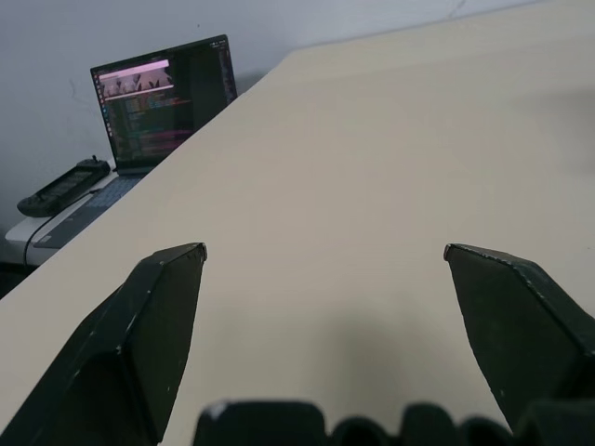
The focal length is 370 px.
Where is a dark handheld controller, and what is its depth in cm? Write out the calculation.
Position in the image: (66, 185)
Edges: (26, 215), (107, 161)
Apparent span = √((107 − 26)² + (215 − 161)²) = 97 px
True span ≈ 19.4 cm
Depth = focal length × true span / apparent span = 370 × 19.4 / 97 = 74.0 cm
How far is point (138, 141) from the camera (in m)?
0.84
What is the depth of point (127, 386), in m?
0.06
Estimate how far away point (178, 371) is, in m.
0.08
